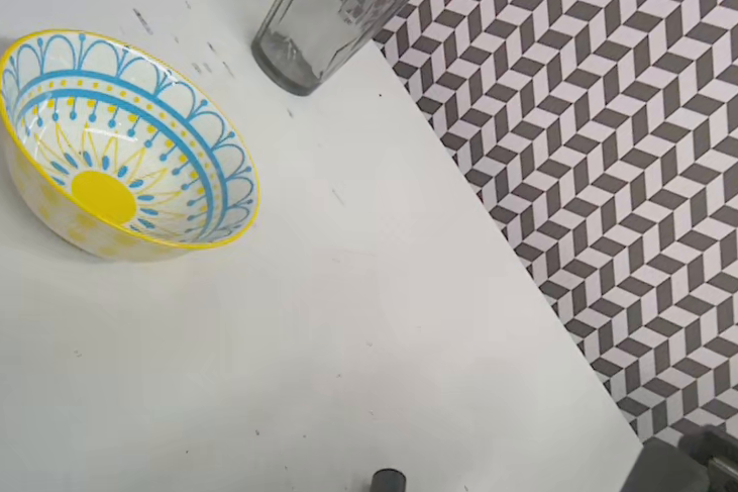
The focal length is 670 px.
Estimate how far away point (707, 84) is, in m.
0.657
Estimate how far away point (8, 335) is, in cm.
28.2
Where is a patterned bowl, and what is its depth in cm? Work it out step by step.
Position in the image: (129, 160)
Edges: (8, 163), (227, 121)
Size in the image = sqrt((227 - 8)**2 + (163 - 121)**2) = 223 px
Real size ~ 11.6 cm
Depth = focal length * real size / size in the image = 670 * 11.6 / 223 = 34.9 cm
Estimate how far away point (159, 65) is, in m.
0.363
